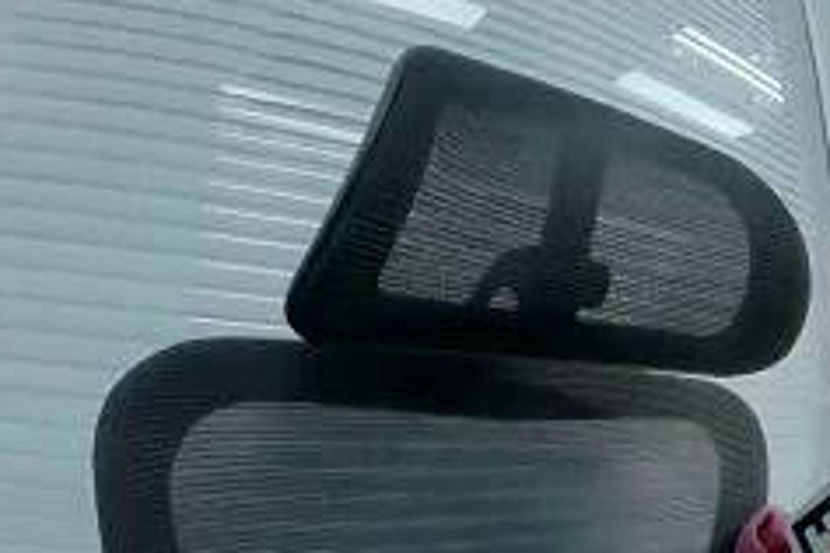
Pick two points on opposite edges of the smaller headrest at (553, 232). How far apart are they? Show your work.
Physical size ≈ 16.7 cm
Opposite edges: (543, 356), (565, 91)
Size in pixels = √((565 − 543)² + (356 − 91)²) = 266 px
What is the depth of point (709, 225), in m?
0.343
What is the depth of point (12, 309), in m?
0.318
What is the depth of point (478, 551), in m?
0.341
